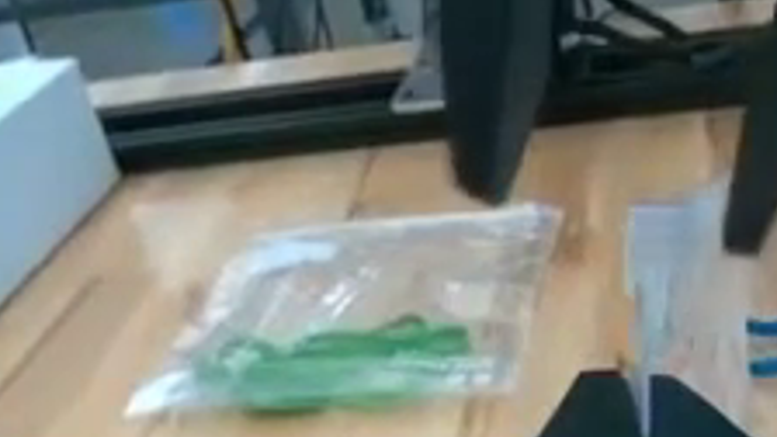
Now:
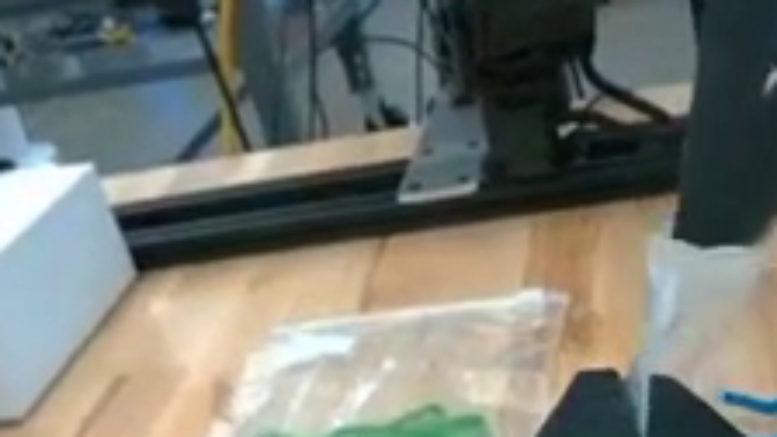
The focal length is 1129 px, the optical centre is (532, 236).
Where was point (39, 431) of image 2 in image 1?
[8, 330]
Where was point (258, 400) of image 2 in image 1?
[231, 305]
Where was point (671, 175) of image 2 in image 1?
[679, 93]
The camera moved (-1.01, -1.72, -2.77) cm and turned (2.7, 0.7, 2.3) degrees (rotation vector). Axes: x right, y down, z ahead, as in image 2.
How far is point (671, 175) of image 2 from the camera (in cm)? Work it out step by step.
Match in image 1: (679, 93)
Lens distortion: small
Without the rotation = (679, 93) rotated by (-2.7, -0.7, -2.3) degrees = (660, 141)
Parallax in y = 141 - 175 = -34 px
Pixels from centre = 141 - 236 = -95 px
Depth = (focal length · move down - pixels from centre · move ahead) / parallax = (1129 · (-1.72) - (-95) · (-2.77)) / (-34) = (-1941.88 - 263.15) / (-34) = -2205.03 / (-34) = 64.9 cm
